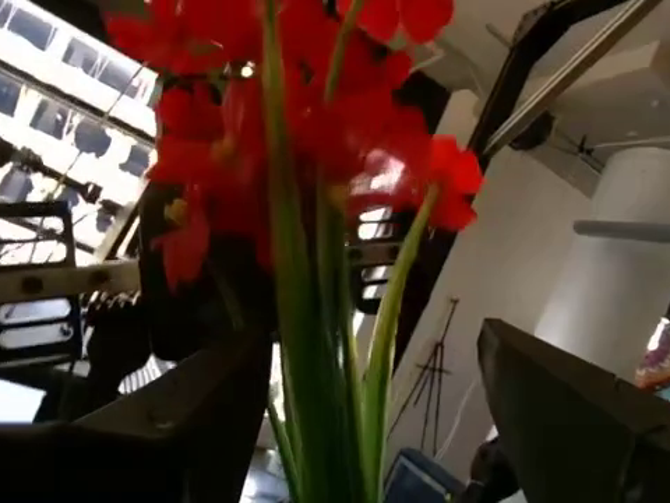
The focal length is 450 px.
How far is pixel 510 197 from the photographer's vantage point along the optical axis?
365.8cm

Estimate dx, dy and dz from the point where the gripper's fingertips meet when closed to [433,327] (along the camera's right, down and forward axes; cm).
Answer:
(77.8, 59.0, 352.0)

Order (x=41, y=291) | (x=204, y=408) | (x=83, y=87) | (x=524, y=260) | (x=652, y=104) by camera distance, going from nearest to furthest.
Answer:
(x=204, y=408)
(x=41, y=291)
(x=652, y=104)
(x=83, y=87)
(x=524, y=260)

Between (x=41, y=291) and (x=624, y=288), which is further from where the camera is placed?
(x=624, y=288)

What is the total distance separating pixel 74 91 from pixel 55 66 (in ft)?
0.596

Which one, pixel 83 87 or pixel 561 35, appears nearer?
pixel 561 35

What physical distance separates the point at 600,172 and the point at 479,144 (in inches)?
124.15

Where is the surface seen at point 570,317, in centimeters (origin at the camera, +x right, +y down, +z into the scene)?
(156.4, 44.2, 301.6)

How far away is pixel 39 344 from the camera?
15.3 centimetres

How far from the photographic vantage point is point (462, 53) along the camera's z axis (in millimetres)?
3263

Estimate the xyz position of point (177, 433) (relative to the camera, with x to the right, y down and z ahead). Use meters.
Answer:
(-0.020, 0.023, 0.057)

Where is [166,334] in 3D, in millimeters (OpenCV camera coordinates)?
(-60, 30, 159)

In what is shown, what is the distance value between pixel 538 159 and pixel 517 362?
3.987 meters

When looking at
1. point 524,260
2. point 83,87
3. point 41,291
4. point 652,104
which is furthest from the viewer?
point 524,260

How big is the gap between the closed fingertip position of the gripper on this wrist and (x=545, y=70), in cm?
73.2

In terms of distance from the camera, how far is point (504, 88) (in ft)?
2.244

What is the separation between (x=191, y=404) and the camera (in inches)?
2.48

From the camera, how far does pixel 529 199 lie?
11.906 ft

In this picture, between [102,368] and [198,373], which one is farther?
[102,368]

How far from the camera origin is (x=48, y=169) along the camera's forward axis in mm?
1061

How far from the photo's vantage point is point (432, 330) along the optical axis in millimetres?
3629

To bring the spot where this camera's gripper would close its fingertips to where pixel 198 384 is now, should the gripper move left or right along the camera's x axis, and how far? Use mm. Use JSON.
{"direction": "left", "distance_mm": 29}

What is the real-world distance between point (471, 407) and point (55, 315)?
12.094 feet

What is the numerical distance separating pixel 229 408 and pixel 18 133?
3.558 metres

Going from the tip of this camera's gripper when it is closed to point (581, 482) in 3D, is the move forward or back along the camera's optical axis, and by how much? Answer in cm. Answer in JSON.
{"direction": "back", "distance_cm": 4.4}

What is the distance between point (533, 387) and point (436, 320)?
3.678 meters

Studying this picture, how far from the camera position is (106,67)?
9.857ft
